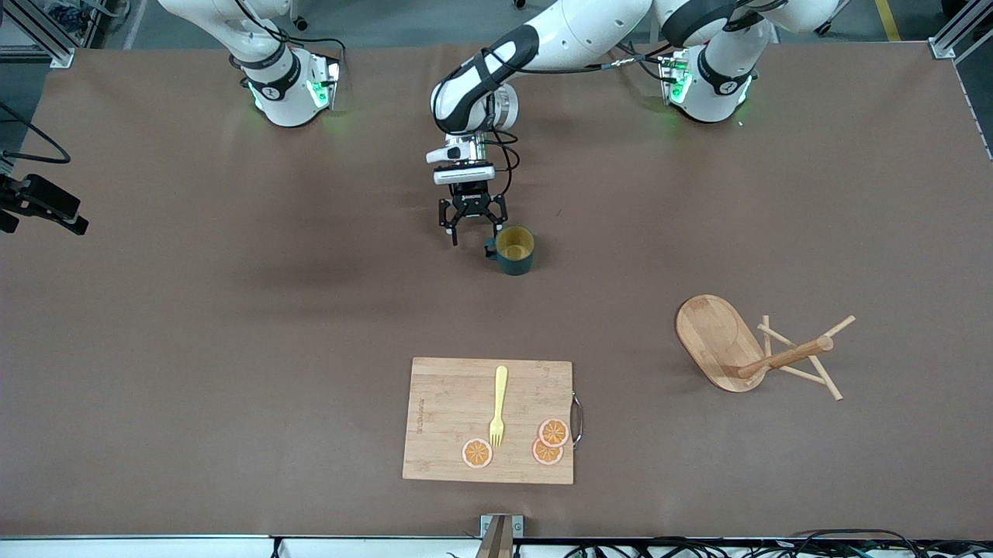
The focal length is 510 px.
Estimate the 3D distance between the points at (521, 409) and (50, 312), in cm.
104.8
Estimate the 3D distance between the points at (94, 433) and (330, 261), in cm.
57.3
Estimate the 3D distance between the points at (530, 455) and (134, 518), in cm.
76.3
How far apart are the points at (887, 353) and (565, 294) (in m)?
0.674
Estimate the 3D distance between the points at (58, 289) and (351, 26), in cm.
184.0
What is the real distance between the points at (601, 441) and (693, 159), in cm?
70.7
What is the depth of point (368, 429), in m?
1.031
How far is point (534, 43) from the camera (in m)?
0.796
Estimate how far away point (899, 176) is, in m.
1.214
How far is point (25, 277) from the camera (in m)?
1.156
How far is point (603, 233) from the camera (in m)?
1.178
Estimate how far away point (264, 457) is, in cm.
101.2
